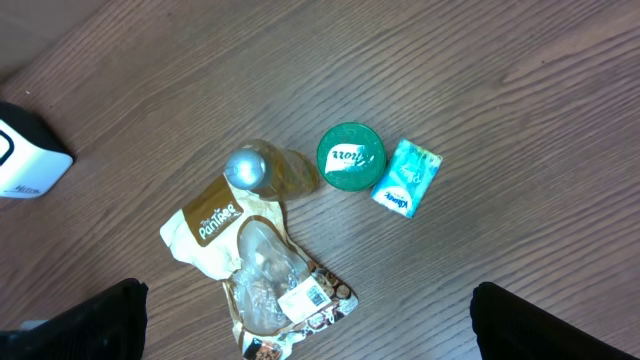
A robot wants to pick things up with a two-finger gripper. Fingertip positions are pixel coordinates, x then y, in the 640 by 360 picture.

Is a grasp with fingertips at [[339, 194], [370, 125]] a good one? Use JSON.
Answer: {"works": true}

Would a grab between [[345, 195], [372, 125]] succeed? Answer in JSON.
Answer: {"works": true}

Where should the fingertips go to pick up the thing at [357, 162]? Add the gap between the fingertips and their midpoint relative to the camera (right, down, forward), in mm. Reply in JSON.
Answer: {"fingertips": [[344, 202], [362, 115]], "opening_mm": 90, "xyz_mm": [37, -20, 328]}

